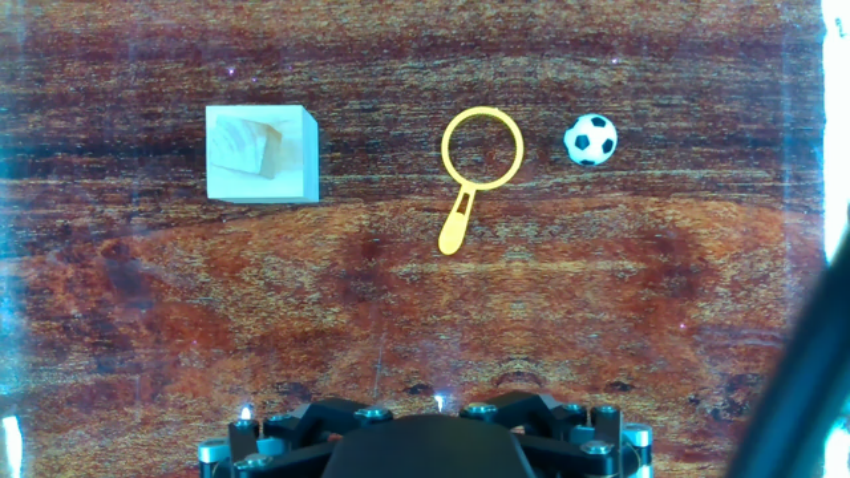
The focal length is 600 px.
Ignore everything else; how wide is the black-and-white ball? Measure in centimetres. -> 3.5 cm
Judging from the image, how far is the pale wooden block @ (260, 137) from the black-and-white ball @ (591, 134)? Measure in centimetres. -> 21.0 cm
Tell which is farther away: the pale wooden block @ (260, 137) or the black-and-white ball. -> The black-and-white ball
